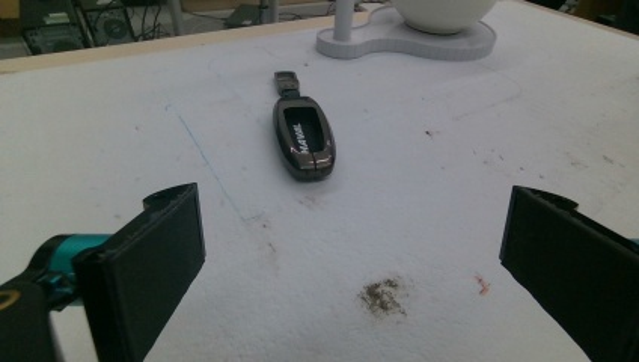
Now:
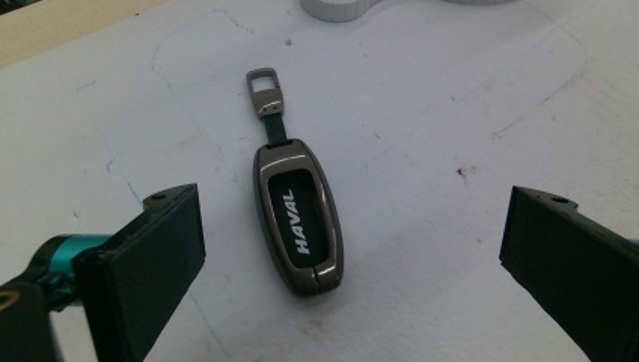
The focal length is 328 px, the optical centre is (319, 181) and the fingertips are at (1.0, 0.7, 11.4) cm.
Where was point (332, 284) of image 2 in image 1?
[325, 169]
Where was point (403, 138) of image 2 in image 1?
[385, 113]
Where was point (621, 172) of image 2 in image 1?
[553, 144]
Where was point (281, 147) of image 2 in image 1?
[295, 99]
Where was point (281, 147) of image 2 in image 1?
[296, 99]
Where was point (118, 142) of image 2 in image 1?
[176, 97]
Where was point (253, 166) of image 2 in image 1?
[273, 112]
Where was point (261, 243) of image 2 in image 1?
[273, 152]
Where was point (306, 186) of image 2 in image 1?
[311, 118]
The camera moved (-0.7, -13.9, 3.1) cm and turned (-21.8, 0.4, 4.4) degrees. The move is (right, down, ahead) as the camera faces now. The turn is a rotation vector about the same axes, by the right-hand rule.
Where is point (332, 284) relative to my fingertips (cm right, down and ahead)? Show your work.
Match in image 1: (325, 169)
Lens distortion: small
Without the rotation = (325, 169) rotated by (21.8, -0.4, -4.4) degrees = (317, 35)
Shift in y = 35 - 284 = -249 px
Pixels from centre = 35 - 181 = -146 px
Depth = (focal length * move down - pixels from centre * move ahead) / shift = (328 * (-13.9) - (-146) * 3.1) / (-249) = (-4559.2 - (-452.6)) / (-249) = -4106.6 / (-249) = 16.5 cm
Right of the camera = (x - centre x) * depth / focal length = (332 - 319) * 16.5 / 328 = 0.7 cm
Down from the camera = (y - centre y) * depth / focal length = (284 - 181) * 16.5 / 328 = 5.2 cm
Offset = (right, down, depth) - fingertips = (0.7, 5.2, 16.5) - (1.0, 0.7, 11.4) = (-0.3, 4.5, 5.1) cm
Between the fingers? no
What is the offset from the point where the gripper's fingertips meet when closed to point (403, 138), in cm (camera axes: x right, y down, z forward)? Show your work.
Match in image 1: (385, 113)
Lens distortion: small
Without the rotation = (385, 113) rotated by (21.8, -0.4, -4.4) degrees = (382, -42)
Shift in y = -42 - 138 = -180 px
Pixels from centre = -42 - 181 = -223 px
Depth = (focal length * move down - pixels from centre * move ahead) / shift = (328 * (-13.9) - (-223) * 3.1) / (-180) = (-4559.2 - (-691.3)) / (-180) = -3867.9 / (-180) = 21.5 cm
Right of the camera = (x - centre x) * depth / focal length = (403 - 319) * 21.5 / 328 = 5.5 cm
Down from the camera = (y - centre y) * depth / focal length = (138 - 181) * 21.5 / 328 = -2.8 cm
Offset = (right, down, depth) - fingertips = (5.5, -2.8, 21.5) - (1.0, 0.7, 11.4) = (4.5, -3.5, 10.1) cm
Between the fingers? no
